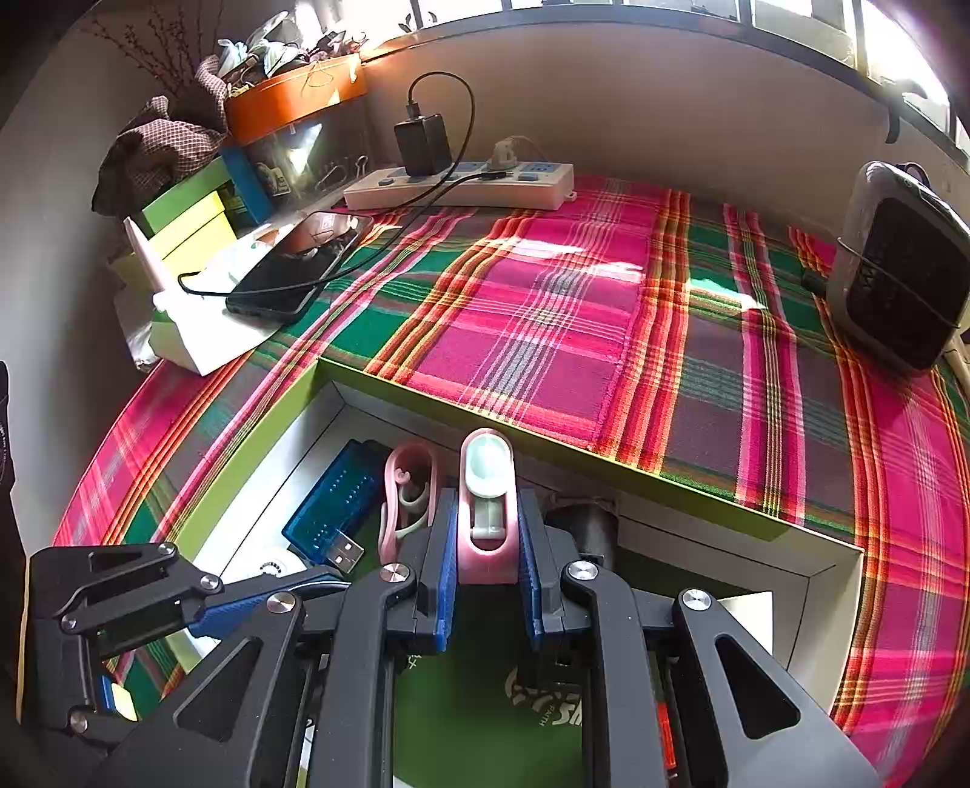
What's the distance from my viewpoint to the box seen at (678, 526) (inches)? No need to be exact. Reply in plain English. The distance from the camera to the box seen at (678, 526) is 4 in.
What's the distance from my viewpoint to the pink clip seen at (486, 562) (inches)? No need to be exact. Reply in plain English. The distance from the camera to the pink clip seen at (486, 562) is 4 in.
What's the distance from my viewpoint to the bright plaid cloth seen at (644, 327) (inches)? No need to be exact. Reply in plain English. The distance from the camera to the bright plaid cloth seen at (644, 327) is 8 in.
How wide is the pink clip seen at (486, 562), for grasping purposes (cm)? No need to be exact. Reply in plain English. The span of the pink clip seen at (486, 562) from edge to edge is 2 cm.
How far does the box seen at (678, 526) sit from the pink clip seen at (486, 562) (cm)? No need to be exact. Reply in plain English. Between the pink clip seen at (486, 562) and the box seen at (678, 526), the distance is 7 cm.
